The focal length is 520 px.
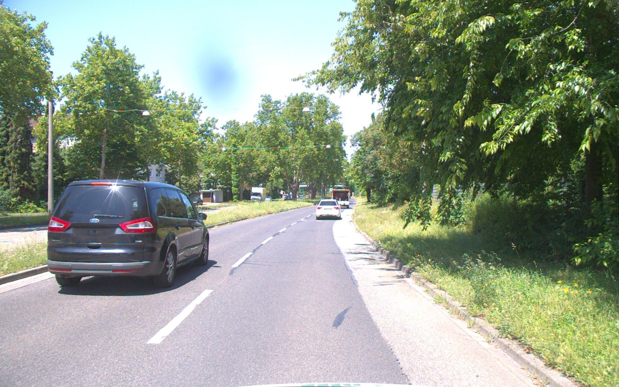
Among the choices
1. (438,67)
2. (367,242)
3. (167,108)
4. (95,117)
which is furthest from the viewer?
(167,108)

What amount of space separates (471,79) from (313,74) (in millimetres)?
5882

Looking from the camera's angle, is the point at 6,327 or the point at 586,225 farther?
the point at 586,225

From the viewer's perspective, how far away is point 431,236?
1539 cm

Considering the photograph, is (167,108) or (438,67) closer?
(438,67)

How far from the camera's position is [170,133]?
51.6 meters

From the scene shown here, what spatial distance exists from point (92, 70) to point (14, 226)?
1572 centimetres

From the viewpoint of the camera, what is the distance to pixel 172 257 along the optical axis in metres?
8.86

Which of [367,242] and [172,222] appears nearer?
[172,222]

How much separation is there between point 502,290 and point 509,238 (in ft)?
25.1

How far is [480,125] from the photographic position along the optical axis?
765 centimetres

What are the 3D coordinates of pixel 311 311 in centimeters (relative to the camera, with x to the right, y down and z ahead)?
(-4, 159, 719)

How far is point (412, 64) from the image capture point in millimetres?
8507

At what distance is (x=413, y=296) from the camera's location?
27.5ft

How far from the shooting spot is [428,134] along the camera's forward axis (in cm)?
1012

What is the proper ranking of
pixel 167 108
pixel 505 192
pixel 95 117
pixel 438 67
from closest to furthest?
pixel 438 67 → pixel 505 192 → pixel 95 117 → pixel 167 108

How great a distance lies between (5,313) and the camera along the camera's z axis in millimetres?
6743

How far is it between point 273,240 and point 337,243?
8.54 feet

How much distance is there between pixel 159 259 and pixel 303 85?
606cm

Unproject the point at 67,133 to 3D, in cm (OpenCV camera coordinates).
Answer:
(-2035, -445, 4293)

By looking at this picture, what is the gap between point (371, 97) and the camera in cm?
1425

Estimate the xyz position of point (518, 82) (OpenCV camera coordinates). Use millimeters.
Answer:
(3554, -1802, 9083)

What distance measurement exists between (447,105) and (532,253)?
488 cm
